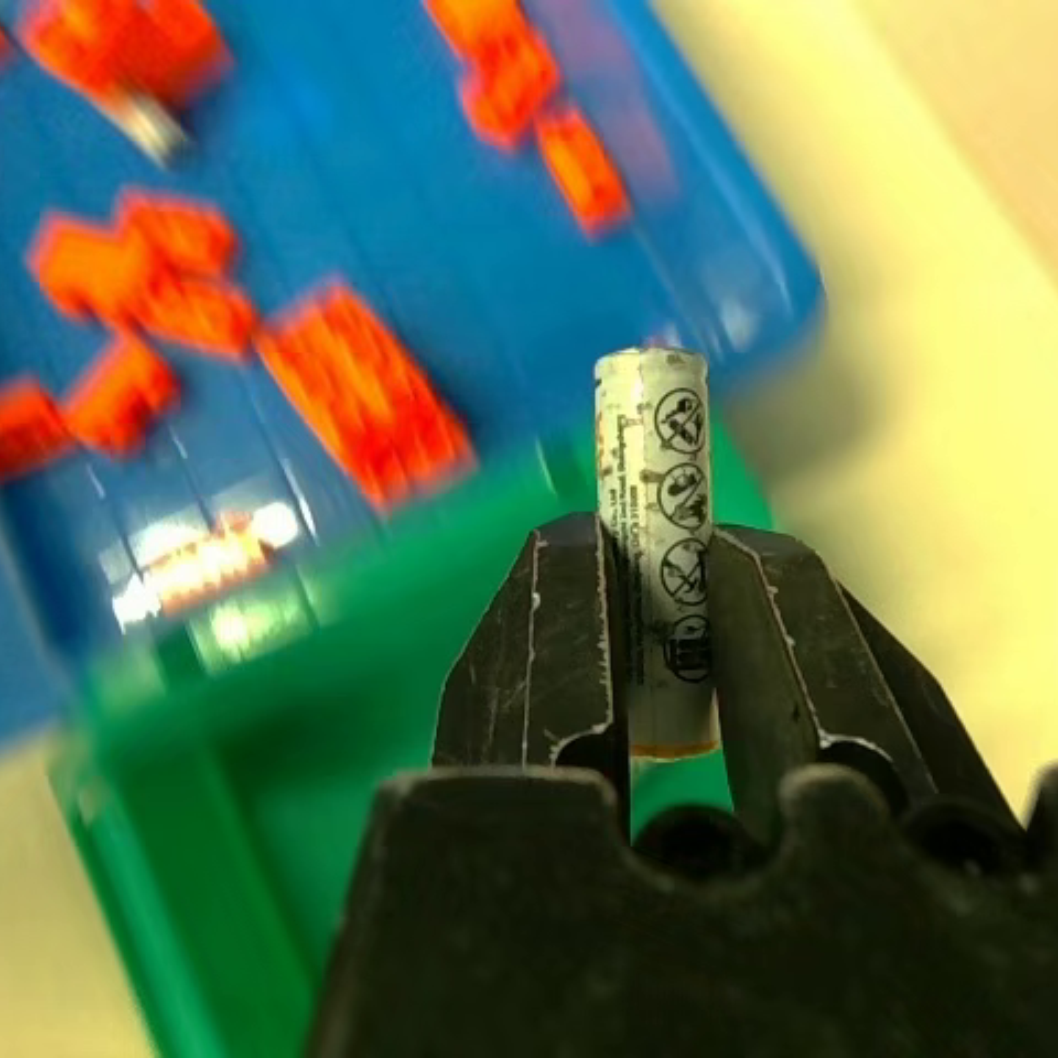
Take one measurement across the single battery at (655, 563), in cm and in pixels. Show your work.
True size ≈ 4.8 cm
Edges: (649, 349), (662, 756)
Size in pixels = √((662 − 649)² + (756 − 349)²) = 407 px
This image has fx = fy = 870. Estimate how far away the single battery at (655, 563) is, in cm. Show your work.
Distance = focal length × true size / size in pixels = 870 × 4.8 / 407 = 10.3 cm
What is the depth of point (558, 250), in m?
0.269
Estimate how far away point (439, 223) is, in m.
0.270
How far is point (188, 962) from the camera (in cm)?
18.4
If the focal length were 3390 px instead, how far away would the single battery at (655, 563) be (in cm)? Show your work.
Distance = focal length × true size / size in pixels = 3390 × 4.8 / 407 = 40.0 cm
